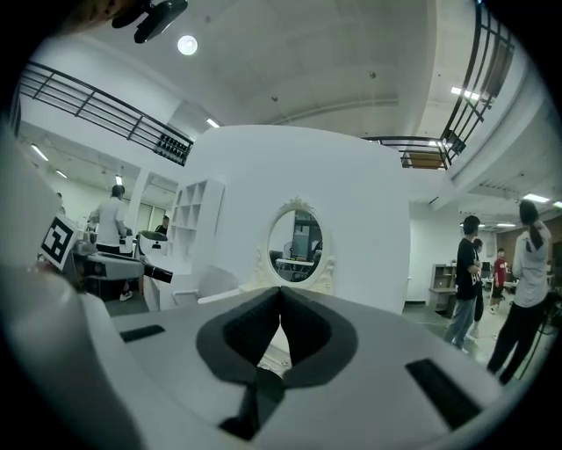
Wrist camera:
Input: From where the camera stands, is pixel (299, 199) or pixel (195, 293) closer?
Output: Pixel (299, 199).
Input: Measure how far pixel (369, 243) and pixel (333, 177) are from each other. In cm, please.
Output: 55.4 cm.
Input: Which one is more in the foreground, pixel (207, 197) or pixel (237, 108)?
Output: Pixel (207, 197).
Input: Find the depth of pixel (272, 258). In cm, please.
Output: 109.8 cm.
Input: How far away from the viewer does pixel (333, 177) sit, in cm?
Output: 97.5 cm.
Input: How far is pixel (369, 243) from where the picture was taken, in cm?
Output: 77.4 cm.
